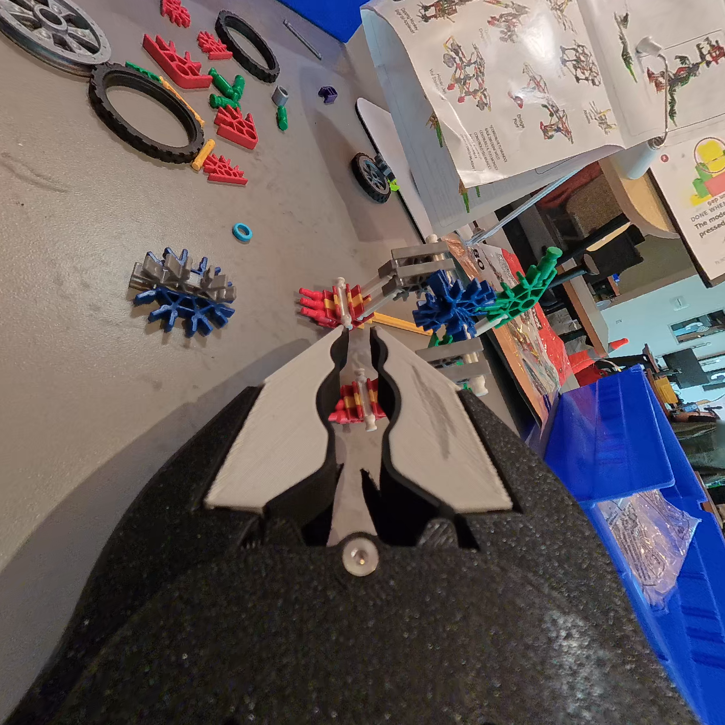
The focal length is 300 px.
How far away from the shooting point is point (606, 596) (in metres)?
0.051

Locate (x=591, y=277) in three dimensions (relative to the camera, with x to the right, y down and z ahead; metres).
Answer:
(1.548, -0.572, 2.052)

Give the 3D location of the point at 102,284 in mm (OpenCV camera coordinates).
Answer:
(-95, -28, 111)

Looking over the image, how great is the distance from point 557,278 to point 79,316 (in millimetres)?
1595

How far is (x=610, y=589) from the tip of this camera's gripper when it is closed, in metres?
0.122

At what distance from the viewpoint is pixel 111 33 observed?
0.489ft

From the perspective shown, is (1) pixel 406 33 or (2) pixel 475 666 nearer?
(2) pixel 475 666

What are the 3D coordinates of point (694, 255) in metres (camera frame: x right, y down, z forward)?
(0.261, -0.084, 0.239)

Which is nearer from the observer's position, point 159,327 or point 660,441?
point 159,327

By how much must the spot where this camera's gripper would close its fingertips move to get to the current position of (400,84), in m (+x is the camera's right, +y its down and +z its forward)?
(0.030, -0.208, 0.091)

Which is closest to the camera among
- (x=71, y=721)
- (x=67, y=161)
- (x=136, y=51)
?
(x=71, y=721)

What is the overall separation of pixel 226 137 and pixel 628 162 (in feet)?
0.964

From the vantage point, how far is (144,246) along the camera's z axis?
126 millimetres

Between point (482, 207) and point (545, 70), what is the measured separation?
0.281 ft

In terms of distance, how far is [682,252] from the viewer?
4840 mm

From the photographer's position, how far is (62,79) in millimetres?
126

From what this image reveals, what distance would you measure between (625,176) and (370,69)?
1.115 ft

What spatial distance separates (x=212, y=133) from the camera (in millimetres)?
171

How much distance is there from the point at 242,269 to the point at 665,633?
0.491m

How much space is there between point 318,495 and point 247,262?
0.430 feet

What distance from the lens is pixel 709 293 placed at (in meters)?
4.899

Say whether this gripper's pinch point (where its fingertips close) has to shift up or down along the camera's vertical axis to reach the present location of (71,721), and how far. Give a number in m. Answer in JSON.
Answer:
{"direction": "down", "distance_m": 0.057}

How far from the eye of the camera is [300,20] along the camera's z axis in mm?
299

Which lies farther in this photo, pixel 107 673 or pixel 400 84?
pixel 400 84

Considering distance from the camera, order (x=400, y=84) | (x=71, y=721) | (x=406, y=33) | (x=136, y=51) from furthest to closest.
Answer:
(x=400, y=84) → (x=406, y=33) → (x=136, y=51) → (x=71, y=721)

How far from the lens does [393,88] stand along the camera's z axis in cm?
25.1

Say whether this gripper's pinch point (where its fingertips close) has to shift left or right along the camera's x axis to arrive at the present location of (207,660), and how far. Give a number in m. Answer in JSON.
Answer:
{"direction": "left", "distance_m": 0.021}
